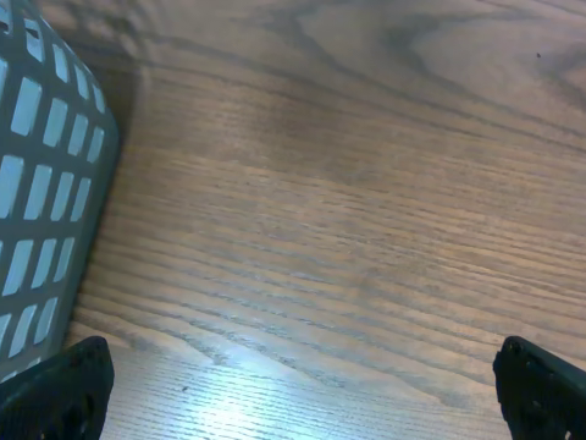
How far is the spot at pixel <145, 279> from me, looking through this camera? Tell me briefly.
Roughly 281 mm from the viewpoint.
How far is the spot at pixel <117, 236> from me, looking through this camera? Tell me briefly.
Roughly 284 mm from the viewpoint.
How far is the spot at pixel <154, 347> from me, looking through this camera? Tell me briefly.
Roughly 278 mm from the viewpoint.
